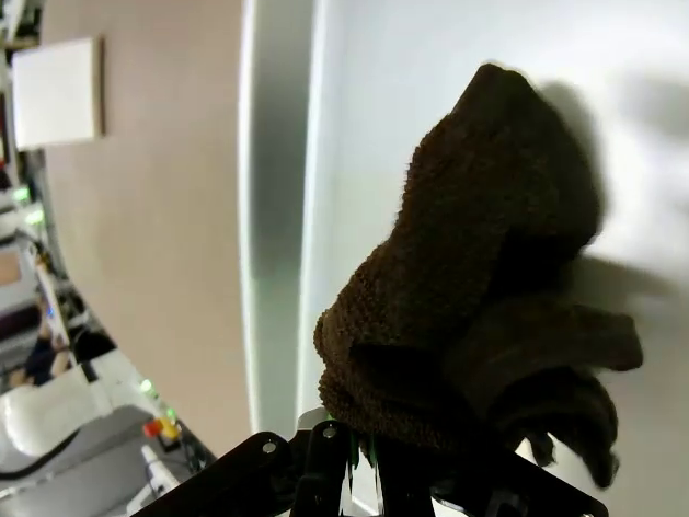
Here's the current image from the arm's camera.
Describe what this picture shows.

A black gripper holds a crumpled dark brown cloth over a white surface, with a blurry room and some white robotic-looking equipment off to the left.

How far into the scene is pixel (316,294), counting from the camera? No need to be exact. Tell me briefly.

Pixel (316,294) has a depth from the camera of 187 mm.

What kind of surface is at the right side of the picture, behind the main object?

A smooth white surface

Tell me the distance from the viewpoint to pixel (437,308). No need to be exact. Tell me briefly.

Relative to the camera, pixel (437,308) sits at a depth of 97 mm.

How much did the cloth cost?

I can't tell its price from the photo.

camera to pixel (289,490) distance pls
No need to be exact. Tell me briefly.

The z-distance from the camera to pixel (289,490) is 94 mm.

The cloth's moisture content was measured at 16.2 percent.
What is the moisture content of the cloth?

16.2 percent

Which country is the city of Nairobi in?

Kenya

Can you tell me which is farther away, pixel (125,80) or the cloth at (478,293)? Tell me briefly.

Of the pair pixel (125,80) and the cloth at (478,293), the one farther out is pixel (125,80).

